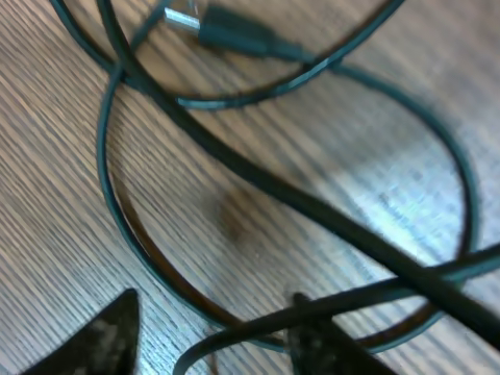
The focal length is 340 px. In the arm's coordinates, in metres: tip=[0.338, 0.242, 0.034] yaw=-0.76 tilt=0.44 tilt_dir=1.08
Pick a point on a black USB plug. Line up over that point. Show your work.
Black USB plug: at (224, 30)
Spot straight below the gripper: (227, 269)
Error right in the image: about -0.001 m
Error up in the image: about 0.090 m
Image right, in the arm's axes = (cos(yaw), sin(yaw)) = (cos(-0.76), sin(-0.76)) = (0.725, -0.689)
Image up, in the arm's axes = (-sin(yaw), cos(yaw)) = (0.689, 0.725)
Move = error right * image right + error up * image up = -0.001 * (0.725, -0.689) + 0.090 * (0.689, 0.725) = (0.061, 0.066) m
Target = tip + move = (0.338, 0.242) + (0.061, 0.066) = (0.399, 0.308) m
Distance to move = sqrt(0.061^2 + 0.066^2) = 0.090 m
Lined up before moving (within 0.02 m)? 0.090 >= 0.02, so no
